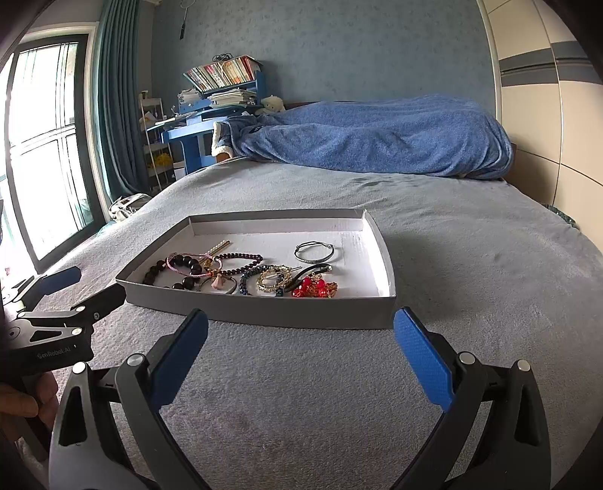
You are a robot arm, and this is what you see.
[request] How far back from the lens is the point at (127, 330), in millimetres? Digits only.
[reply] 183
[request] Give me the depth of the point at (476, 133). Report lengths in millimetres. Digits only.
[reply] 627
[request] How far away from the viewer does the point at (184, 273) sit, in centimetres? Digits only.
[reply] 27.2
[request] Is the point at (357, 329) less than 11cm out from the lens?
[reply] No.
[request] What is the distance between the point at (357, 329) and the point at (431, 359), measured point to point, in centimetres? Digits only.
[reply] 11.7
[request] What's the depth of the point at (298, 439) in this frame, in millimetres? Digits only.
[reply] 105
